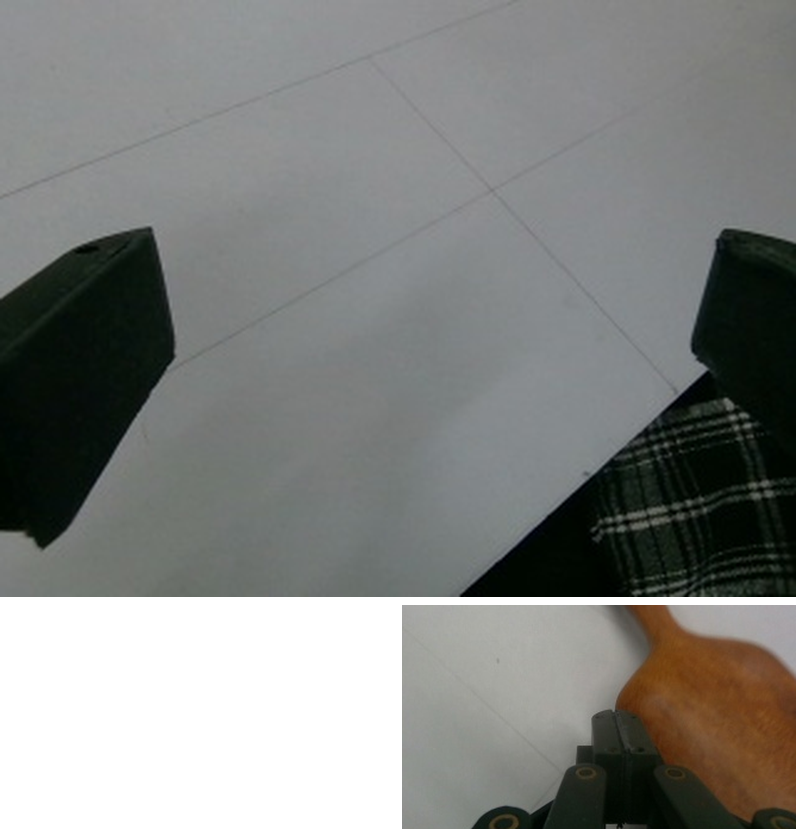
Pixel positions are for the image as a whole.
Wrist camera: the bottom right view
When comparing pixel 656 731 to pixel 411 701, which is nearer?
pixel 656 731

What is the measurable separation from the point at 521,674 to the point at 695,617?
0.115 metres

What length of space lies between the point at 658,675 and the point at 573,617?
0.083 m

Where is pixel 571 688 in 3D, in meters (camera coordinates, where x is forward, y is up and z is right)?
(0.159, 0.018, -0.017)

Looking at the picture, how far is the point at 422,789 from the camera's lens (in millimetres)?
152

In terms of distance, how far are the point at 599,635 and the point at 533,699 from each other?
58 millimetres

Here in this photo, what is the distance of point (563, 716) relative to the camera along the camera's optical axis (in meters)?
0.156

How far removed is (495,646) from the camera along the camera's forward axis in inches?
6.62

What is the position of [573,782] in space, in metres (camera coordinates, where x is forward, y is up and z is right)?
(0.067, -0.017, -0.007)

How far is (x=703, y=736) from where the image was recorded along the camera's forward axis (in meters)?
0.087

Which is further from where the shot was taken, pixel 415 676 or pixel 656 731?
pixel 415 676

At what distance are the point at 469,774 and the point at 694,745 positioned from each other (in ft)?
0.426

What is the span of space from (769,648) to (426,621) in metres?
0.224

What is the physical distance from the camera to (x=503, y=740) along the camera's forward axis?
0.155m

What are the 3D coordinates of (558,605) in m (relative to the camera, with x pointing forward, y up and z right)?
(0.172, 0.074, -0.027)

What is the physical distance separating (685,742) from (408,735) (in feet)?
0.545

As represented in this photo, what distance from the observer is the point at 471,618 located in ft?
0.569

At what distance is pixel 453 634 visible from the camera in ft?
0.564

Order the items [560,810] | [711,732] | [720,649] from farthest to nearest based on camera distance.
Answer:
[720,649] > [711,732] > [560,810]

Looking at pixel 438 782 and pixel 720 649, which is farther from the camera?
pixel 438 782

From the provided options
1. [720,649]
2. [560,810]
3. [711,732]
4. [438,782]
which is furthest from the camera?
[438,782]

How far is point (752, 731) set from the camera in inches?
4.03

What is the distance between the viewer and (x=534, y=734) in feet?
0.507
